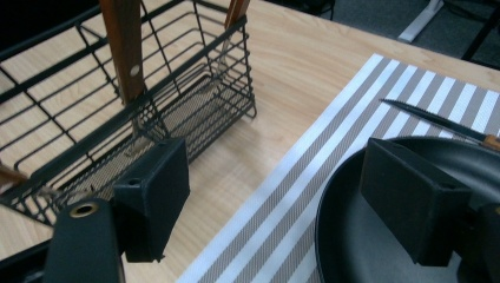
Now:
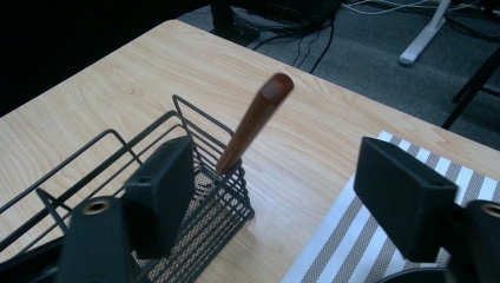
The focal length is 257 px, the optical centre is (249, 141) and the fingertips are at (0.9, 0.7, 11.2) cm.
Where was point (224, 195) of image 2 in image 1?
[224, 93]
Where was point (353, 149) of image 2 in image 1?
[346, 67]
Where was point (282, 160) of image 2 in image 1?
[281, 77]
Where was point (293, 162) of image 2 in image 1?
[291, 78]
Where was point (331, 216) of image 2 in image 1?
[326, 115]
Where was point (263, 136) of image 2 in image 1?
[264, 60]
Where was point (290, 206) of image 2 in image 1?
[289, 109]
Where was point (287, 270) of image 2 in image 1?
[285, 153]
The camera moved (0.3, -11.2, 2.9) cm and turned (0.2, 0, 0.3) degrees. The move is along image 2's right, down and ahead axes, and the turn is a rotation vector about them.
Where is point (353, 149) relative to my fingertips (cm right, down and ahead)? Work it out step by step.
Same point in image 1: (346, 67)
Lens distortion: small
With the camera's turn undone = (346, 67) rotated by (-0.2, 0, -0.3) degrees = (346, 67)
Parallax in y = 67 − 149 = -82 px
Pixels from centre = 67 − 141 = -74 px
Depth = (focal length × move down − pixels from centre × move ahead) ÷ parallax = (257 × (-11.2) − (-74) × 2.9) ÷ (-82) = (-2878.4 − (-214.6)) ÷ (-82) = -2663.8 ÷ (-82) = 32.5 cm
Right of the camera = (x − centre x) × depth ÷ focal length = (353 − 249) × 32.5 ÷ 257 = 13.2 cm
Down from the camera = (y − centre y) × depth ÷ focal length = (149 − 141) × 32.5 ÷ 257 = 1.0 cm
Offset = (right, down, depth) − fingertips = (13.2, 1.0, 32.5) − (0.9, 0.7, 11.2) = (12.3, 0.3, 21.3) cm
Is that point where the fingertips would close? no
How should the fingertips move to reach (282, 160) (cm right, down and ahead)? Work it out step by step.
Same point in image 1: (281, 77)
Lens distortion: small
With the camera's turn undone = (281, 77) rotated by (-0.2, 0, -0.3) degrees = (281, 78)
Parallax in y = 78 − 160 = -82 px
Pixels from centre = 78 − 141 = -63 px
Depth = (focal length × move down − pixels from centre × move ahead) ÷ parallax = (257 × (-11.2) − (-63) × 2.9) ÷ (-82) = (-2878.4 − (-182.7)) ÷ (-82) = -2695.7 ÷ (-82) = 32.9 cm
Right of the camera = (x − centre x) × depth ÷ focal length = (282 − 249) × 32.9 ÷ 257 = 4.2 cm
Down from the camera = (y − centre y) × depth ÷ focal length = (160 − 141) × 32.9 ÷ 257 = 2.4 cm
Offset = (right, down, depth) − fingertips = (4.2, 2.4, 32.9) − (0.9, 0.7, 11.2) = (3.3, 1.7, 21.7) cm
Is that point where the fingertips would close? no
